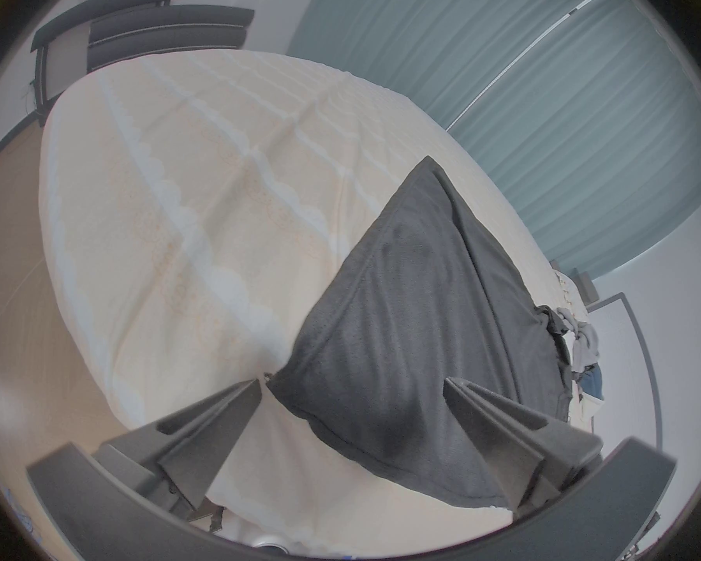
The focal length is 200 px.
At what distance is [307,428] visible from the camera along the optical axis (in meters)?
0.078

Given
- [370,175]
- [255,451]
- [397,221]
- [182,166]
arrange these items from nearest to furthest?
[255,451], [182,166], [397,221], [370,175]

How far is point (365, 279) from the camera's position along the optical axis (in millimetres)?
128

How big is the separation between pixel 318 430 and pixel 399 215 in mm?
176

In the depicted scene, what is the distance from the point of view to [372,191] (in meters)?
0.190

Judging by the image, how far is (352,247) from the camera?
0.468 ft

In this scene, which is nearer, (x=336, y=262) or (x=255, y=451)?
(x=255, y=451)

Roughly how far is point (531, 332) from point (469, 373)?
0.739 feet

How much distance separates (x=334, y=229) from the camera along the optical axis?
0.142 m

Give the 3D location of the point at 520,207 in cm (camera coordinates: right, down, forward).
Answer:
(123.1, -53.6, 114.9)

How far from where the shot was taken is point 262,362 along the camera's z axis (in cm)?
8.4

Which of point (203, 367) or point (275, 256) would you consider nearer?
point (203, 367)

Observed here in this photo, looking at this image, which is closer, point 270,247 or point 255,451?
point 255,451

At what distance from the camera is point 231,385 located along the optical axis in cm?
7.2

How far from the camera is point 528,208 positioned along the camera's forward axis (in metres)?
1.117

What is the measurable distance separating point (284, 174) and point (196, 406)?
156 mm

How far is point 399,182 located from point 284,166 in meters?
0.144

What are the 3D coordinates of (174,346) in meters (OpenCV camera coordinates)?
(-0.076, 0.028, 0.067)

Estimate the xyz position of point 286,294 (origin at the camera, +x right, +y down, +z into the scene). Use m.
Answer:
(-0.034, 0.007, 0.104)

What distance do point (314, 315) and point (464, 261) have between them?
18.5cm

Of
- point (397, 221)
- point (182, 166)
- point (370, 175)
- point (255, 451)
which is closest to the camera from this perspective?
point (255, 451)

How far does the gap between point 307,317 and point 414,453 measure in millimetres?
99

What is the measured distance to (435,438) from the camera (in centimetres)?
9.9
